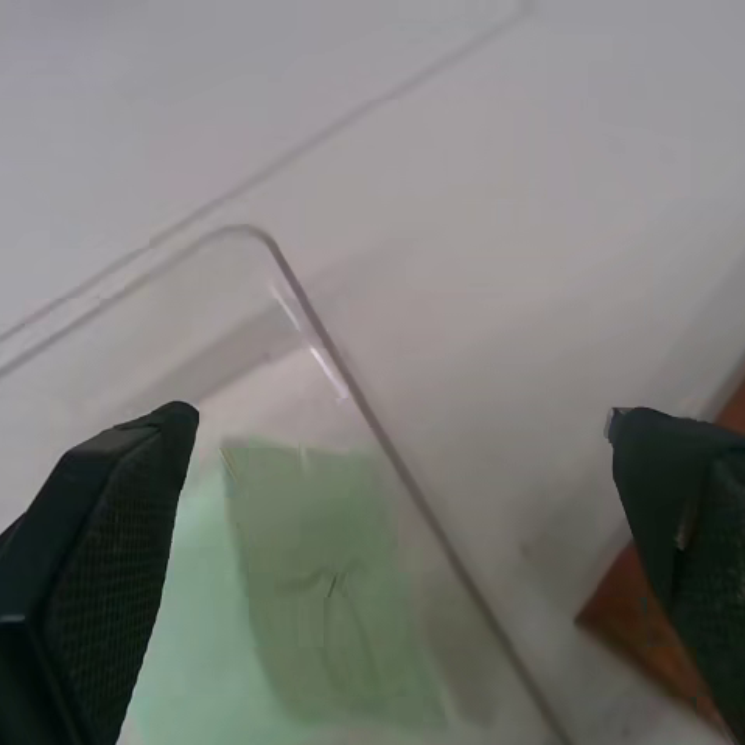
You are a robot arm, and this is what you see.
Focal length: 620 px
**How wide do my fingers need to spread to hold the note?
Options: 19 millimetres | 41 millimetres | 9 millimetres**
41 millimetres

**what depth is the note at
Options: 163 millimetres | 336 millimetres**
163 millimetres

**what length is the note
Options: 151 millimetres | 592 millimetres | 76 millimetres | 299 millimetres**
76 millimetres

